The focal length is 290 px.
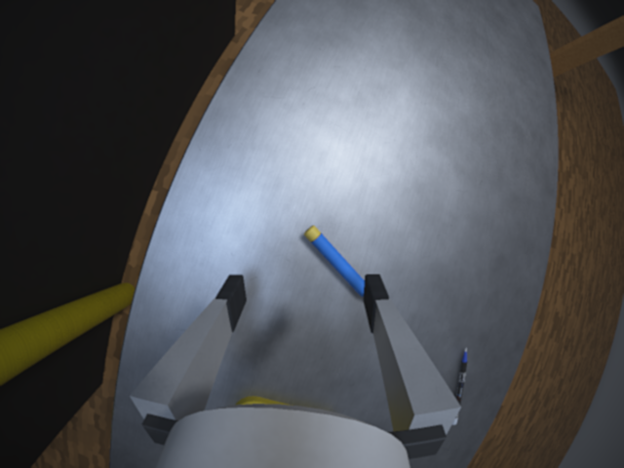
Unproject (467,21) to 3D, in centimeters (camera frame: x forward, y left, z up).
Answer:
(32.6, -25.4, 34.6)

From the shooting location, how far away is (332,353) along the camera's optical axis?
10.25 inches

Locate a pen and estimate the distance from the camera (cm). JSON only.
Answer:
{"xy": [461, 381], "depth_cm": 29.2}

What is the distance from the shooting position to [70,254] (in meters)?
0.531

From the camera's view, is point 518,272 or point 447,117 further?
point 518,272

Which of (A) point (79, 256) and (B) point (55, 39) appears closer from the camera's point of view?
(B) point (55, 39)

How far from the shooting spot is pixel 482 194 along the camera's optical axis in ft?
1.017

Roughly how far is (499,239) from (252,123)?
1.071 ft

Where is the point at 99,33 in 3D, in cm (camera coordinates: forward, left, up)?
(33.0, 39.1, 36.9)

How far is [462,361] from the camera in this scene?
0.968ft

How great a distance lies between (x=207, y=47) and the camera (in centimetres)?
85.5

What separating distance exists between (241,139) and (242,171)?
30 mm

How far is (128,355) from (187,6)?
0.840m

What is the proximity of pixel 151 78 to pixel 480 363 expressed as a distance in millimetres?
940

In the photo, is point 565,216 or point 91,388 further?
point 565,216

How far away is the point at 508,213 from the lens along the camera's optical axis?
0.323 meters

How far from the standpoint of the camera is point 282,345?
0.249 meters

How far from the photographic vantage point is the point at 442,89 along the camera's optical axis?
301 mm

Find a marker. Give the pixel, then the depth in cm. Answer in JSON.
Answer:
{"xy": [335, 258], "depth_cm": 25.0}
